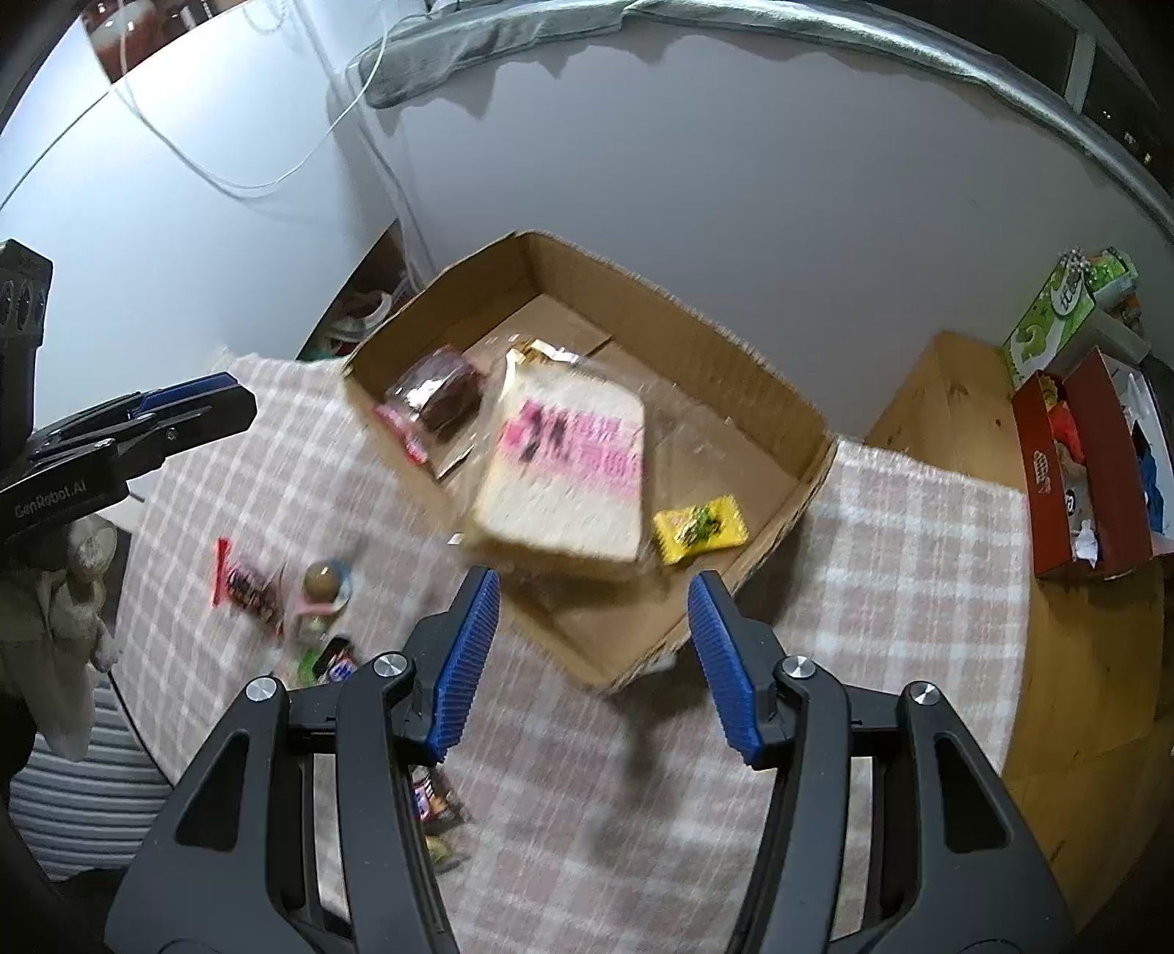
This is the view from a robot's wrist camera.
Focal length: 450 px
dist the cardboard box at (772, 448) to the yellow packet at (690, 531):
0.070 m
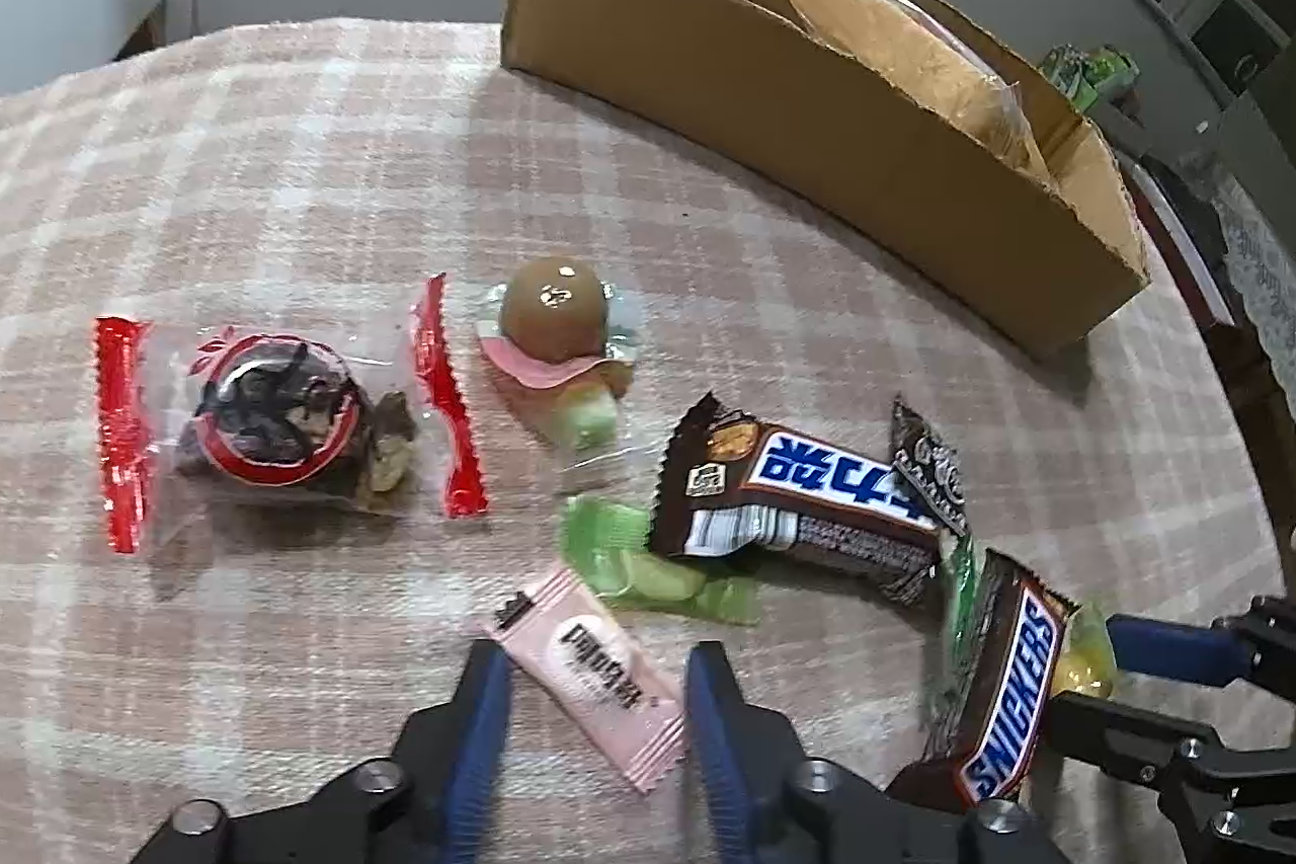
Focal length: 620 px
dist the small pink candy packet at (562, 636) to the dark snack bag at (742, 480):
0.052 m
